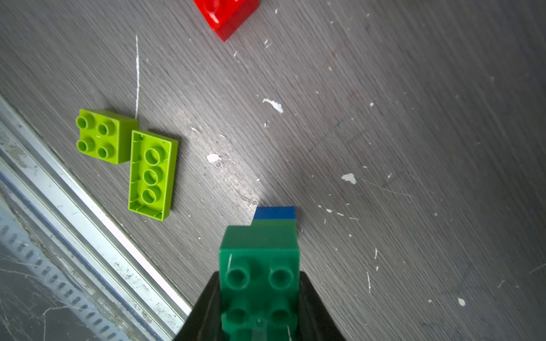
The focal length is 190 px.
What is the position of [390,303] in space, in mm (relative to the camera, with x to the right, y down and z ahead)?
(110, 106, 165)

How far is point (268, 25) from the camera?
125mm

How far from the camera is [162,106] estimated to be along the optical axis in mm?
148

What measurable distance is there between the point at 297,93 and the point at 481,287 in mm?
202

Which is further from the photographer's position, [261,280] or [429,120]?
[429,120]

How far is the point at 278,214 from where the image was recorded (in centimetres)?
14.5

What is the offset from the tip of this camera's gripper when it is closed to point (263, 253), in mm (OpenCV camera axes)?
(0, -21, -21)

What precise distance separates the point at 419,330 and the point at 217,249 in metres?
0.191

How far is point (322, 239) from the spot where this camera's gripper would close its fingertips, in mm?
80

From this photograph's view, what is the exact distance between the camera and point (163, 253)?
0.185 metres

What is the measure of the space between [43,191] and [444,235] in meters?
0.353

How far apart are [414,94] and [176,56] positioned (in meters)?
0.163

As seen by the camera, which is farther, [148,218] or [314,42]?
[148,218]

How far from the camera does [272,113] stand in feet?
0.453

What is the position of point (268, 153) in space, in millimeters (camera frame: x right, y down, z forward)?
(4, -13, 146)

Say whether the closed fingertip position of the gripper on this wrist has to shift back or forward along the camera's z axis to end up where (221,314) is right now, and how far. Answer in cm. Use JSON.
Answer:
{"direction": "back", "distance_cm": 1.7}

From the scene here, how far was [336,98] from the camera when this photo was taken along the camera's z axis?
13.0 centimetres

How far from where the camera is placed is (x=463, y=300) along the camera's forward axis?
6.10 inches

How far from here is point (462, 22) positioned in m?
0.111

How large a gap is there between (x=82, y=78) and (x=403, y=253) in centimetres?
28.6

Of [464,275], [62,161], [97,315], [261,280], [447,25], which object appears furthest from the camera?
[97,315]

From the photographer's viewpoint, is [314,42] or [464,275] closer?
[314,42]

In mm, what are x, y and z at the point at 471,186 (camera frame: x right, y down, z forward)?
(145, 9, 133)

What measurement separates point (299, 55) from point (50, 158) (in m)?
0.231

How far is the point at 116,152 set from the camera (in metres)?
0.143

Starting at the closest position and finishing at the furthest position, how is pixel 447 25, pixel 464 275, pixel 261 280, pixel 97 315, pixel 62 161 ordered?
pixel 261 280
pixel 447 25
pixel 464 275
pixel 62 161
pixel 97 315

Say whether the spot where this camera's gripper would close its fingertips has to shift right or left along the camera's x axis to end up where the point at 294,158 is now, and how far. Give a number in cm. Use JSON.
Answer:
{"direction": "right", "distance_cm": 2.3}
